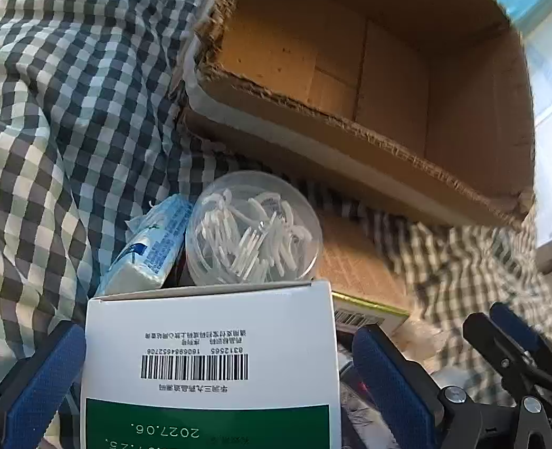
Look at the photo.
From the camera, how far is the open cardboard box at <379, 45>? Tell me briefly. The open cardboard box at <379, 45> lies at roughly 31.1cm from the camera.
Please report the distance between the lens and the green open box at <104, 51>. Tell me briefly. The camera can't see the green open box from here.
